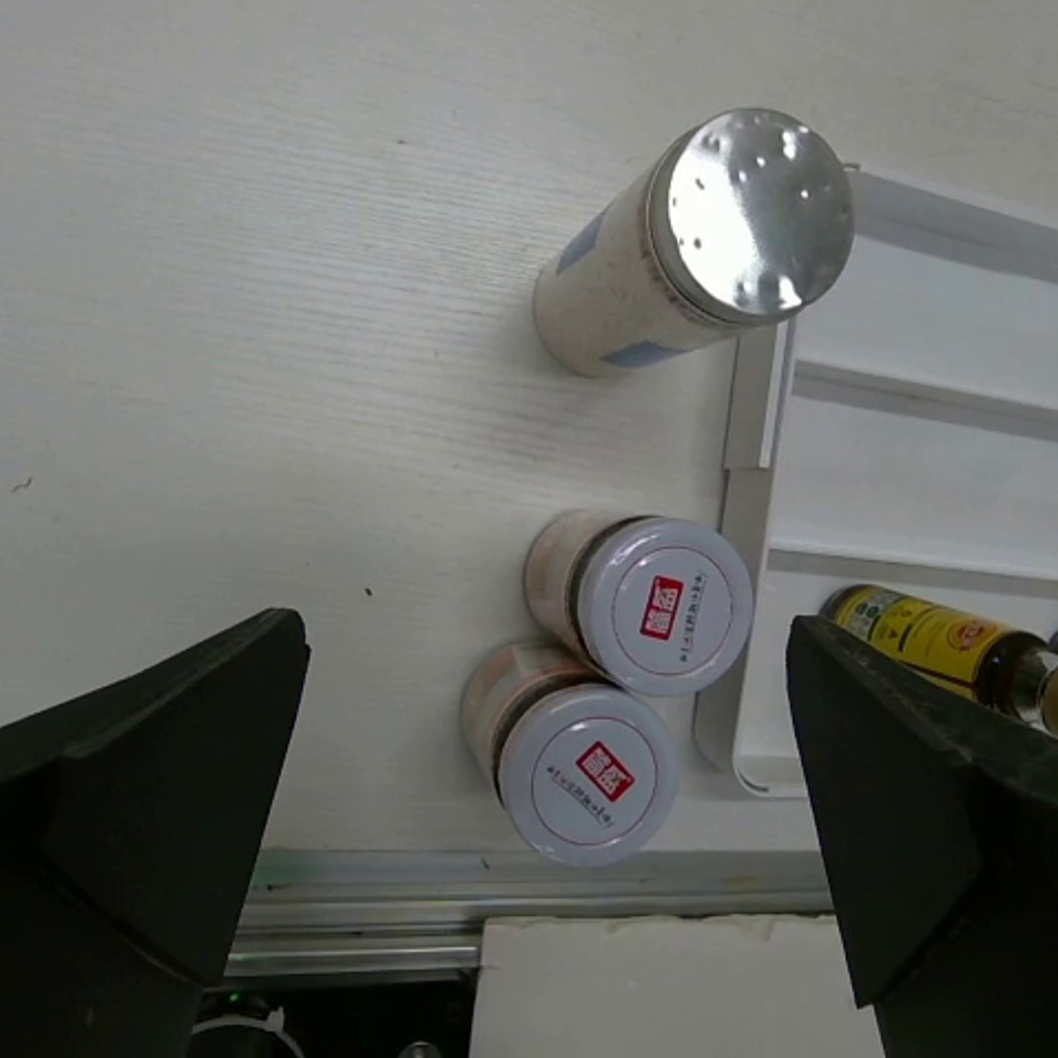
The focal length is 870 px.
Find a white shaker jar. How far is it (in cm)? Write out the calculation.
Pixel: (729, 237)
Opposite edges: (631, 186), (761, 324)
Apparent size = sqrt((761 - 631)^2 + (324 - 186)^2) = 190 px
True size ≈ 5.5 cm
Distance from the camera = focal length * true size / apparent size = 870 * 5.5 / 190 = 25.2 cm
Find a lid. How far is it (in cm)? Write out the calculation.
Pixel: (592, 753)
Opposite edges: (548, 854), (627, 696)
Apparent size = sqrt((627 - 548)^2 + (854 - 696)^2) = 177 px
True size ≈ 5.9 cm
Distance from the camera = focal length * true size / apparent size = 870 * 5.9 / 177 = 29.0 cm
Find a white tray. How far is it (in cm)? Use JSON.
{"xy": [999, 426], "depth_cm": 43.5}
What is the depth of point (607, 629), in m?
0.289
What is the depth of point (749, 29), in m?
0.389
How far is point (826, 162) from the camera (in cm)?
23.8
